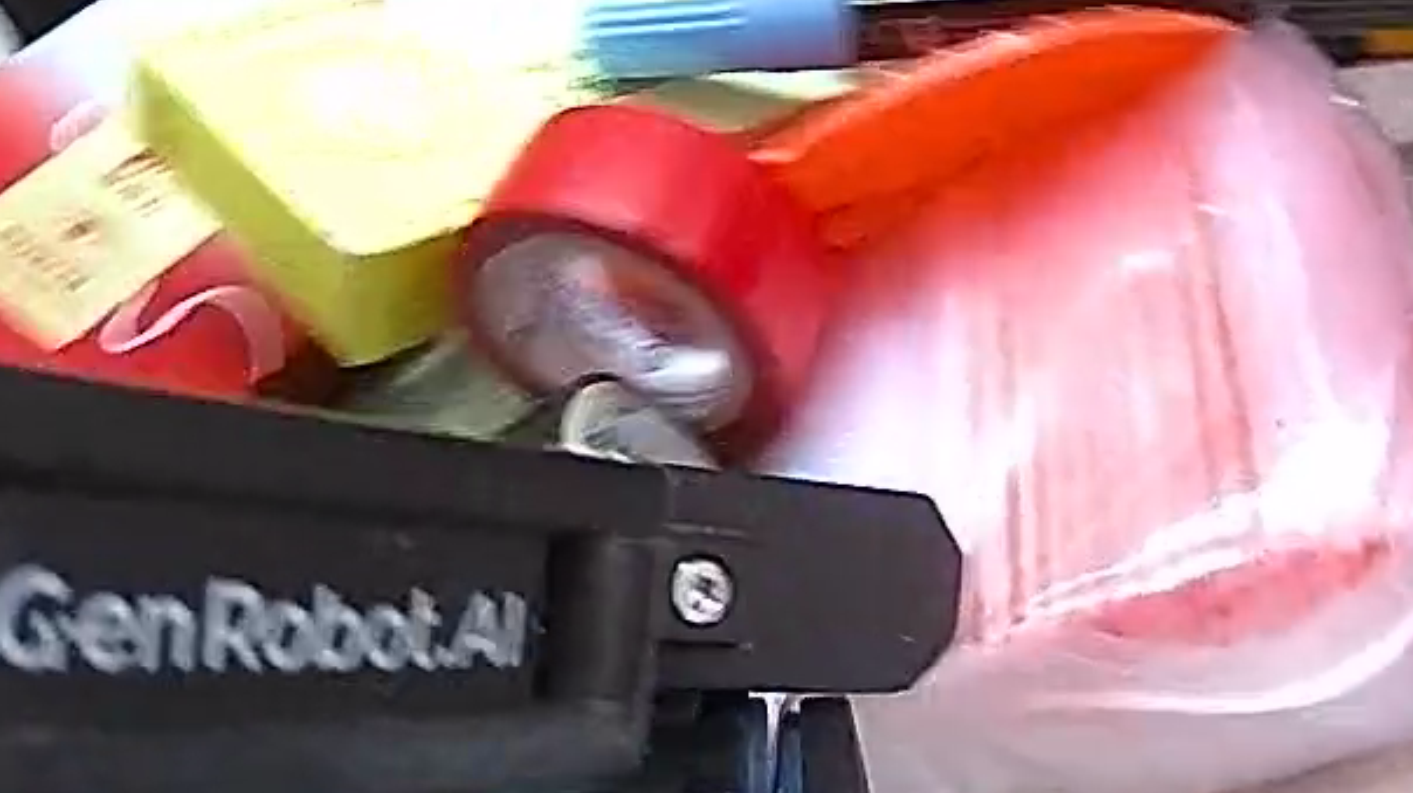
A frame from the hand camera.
**how far is the tape roll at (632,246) from the camera along each axis (x right, y down, z forward)? give three numbers in cm.**
(-1.7, -1.1, 20.3)

